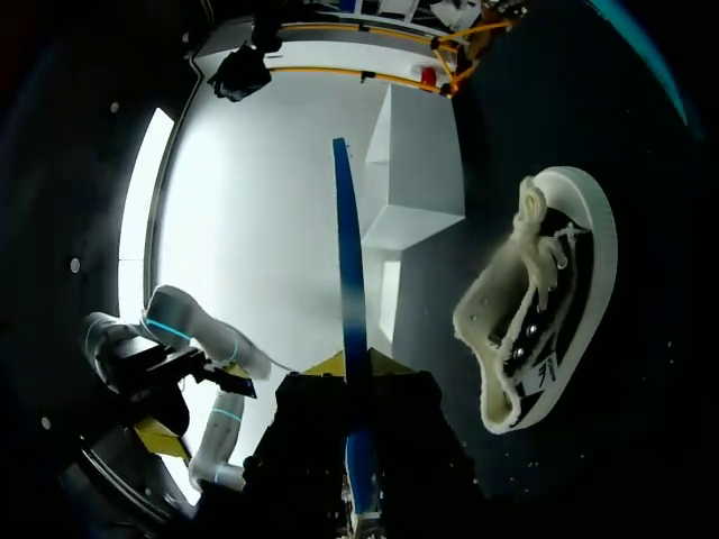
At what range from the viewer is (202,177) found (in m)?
1.35

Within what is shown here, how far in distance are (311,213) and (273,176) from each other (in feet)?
1.25

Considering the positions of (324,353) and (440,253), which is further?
(324,353)

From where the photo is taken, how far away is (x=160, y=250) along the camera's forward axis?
1.27 metres

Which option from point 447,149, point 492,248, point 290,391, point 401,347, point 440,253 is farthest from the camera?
point 401,347

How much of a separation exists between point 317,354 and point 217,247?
3.186 ft

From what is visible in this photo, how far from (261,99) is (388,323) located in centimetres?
193.9

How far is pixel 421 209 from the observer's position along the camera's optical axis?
14.48 inches

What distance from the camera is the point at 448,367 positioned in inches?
14.98

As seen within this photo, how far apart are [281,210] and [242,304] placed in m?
0.67

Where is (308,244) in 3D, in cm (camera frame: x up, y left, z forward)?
(14.3, 33.2, 146.4)

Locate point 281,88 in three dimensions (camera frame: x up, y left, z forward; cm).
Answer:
(147.5, 65.7, 146.7)

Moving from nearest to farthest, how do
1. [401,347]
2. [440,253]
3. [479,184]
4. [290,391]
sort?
[290,391], [479,184], [440,253], [401,347]

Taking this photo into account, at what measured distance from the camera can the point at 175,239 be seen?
130.4 cm

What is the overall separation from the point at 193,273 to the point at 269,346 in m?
0.73

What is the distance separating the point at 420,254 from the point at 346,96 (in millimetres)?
1674

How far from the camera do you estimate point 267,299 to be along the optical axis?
1.42 meters

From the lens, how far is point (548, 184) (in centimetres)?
13.8

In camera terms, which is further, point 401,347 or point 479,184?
point 401,347

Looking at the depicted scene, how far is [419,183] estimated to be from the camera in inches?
14.56

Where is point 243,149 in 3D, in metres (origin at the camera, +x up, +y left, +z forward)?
(0.843, 0.849, 1.409)

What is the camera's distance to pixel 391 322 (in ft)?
4.19
